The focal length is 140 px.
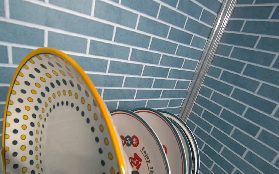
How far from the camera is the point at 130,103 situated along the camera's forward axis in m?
0.516

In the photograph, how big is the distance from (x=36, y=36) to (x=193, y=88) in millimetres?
605

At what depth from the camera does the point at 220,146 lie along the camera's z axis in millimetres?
596

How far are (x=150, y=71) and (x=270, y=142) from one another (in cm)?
42.6

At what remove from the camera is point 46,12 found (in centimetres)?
28.3

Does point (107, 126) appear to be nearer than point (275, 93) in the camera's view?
Yes

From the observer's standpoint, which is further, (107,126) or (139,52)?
(139,52)

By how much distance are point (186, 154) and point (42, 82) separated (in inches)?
10.47

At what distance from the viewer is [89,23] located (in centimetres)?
33.9

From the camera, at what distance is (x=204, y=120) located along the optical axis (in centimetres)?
65.1

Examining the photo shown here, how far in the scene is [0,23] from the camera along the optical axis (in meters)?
0.247

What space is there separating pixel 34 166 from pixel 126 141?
15.2cm

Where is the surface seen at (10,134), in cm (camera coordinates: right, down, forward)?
(-16.4, 5.6, 16.1)

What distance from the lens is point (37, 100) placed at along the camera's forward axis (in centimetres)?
16.4

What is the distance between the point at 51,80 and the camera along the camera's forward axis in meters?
0.152

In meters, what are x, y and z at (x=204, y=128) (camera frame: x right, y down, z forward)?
(0.277, 0.172, 0.650)

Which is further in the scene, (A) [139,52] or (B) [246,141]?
(B) [246,141]
